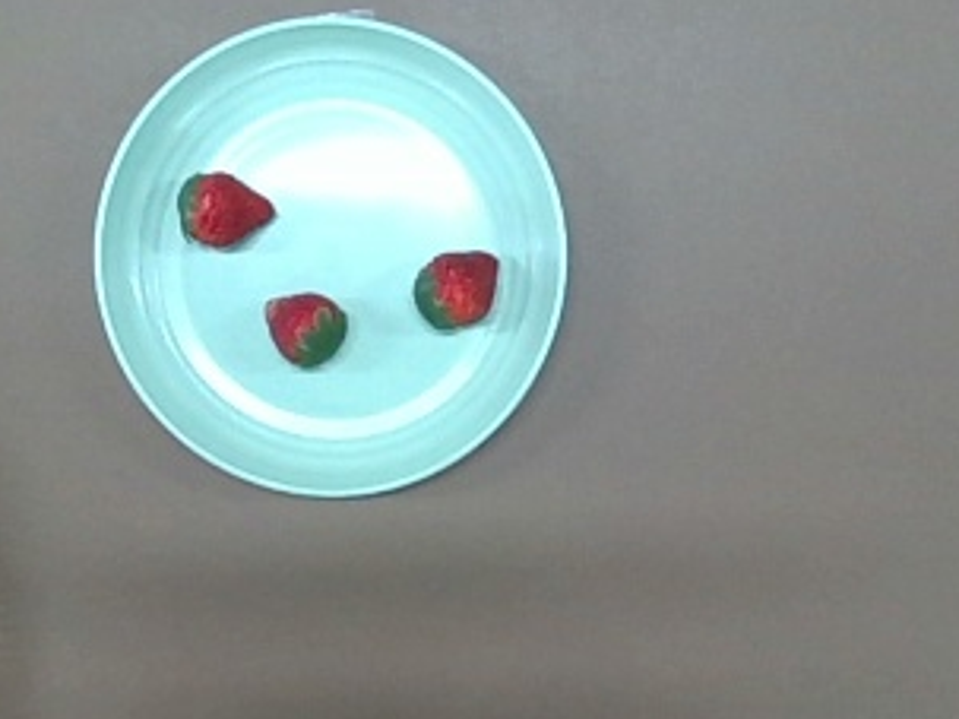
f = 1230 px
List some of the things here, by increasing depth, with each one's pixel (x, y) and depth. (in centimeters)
- red strawberry: [457, 289]; 50.7 cm
- red strawberry: [213, 210]; 50.8 cm
- red strawberry: [308, 327]; 51.4 cm
- light blue plate: [378, 147]; 52.4 cm

